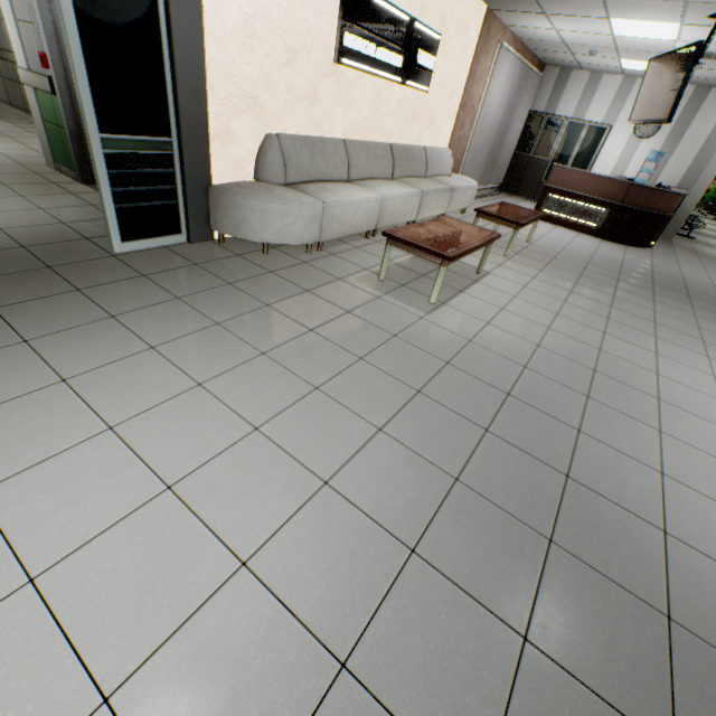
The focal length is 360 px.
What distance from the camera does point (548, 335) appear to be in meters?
3.59

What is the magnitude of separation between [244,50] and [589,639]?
16.1 feet

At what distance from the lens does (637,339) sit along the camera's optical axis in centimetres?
389

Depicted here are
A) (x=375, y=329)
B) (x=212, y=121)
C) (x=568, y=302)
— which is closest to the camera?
(x=375, y=329)

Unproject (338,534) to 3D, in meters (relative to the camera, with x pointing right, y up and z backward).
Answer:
(-0.09, -0.77, -1.57)

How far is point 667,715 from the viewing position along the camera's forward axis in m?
1.25

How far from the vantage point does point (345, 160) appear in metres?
4.84

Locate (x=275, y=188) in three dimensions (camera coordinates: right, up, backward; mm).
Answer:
(-882, 1818, -3840)

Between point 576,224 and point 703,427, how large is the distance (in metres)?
7.04

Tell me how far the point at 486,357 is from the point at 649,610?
1.84 meters

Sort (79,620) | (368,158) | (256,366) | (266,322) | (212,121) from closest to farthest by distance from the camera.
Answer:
(79,620), (256,366), (266,322), (212,121), (368,158)

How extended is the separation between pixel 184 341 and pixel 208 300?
0.62m

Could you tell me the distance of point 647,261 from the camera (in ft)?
23.5

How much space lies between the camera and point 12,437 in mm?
1668

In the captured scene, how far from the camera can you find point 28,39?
13.9 ft

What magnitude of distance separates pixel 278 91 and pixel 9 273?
310cm

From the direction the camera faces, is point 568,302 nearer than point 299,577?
No

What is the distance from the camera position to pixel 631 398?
9.49ft

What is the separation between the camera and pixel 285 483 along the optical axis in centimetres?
172

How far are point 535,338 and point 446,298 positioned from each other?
0.98 m

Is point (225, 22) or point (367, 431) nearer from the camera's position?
point (367, 431)

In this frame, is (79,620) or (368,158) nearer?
(79,620)

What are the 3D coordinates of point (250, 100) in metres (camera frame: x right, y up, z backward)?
(-1.11, 2.65, -3.68)
